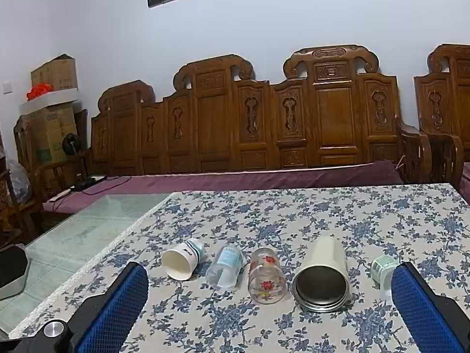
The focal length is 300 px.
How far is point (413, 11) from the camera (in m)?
1.330
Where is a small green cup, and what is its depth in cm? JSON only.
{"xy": [383, 268], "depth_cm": 46.2}
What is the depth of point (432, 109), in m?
1.417
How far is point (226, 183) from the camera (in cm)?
150.8
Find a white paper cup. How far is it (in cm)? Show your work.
Location: (184, 258)
Endpoints: (176, 245), (193, 273)
Span in pixels = sqrt((193 - 176)^2 + (273 - 245)^2) = 33 px
Real span: about 6.5 cm
Distance = focal length * real span / span in pixels = 300 * 6.5 / 33 = 59.1 cm
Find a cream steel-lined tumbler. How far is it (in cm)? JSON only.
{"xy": [323, 274], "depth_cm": 44.4}
